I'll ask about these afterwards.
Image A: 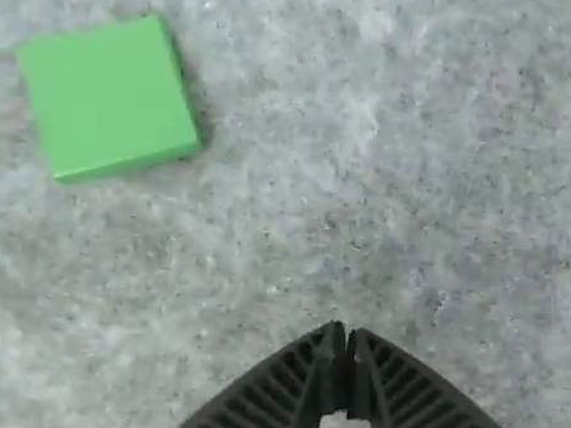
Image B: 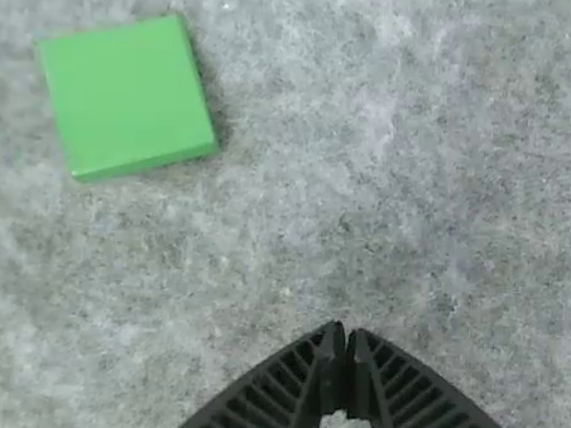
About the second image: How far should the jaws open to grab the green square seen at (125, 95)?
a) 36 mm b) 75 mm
a
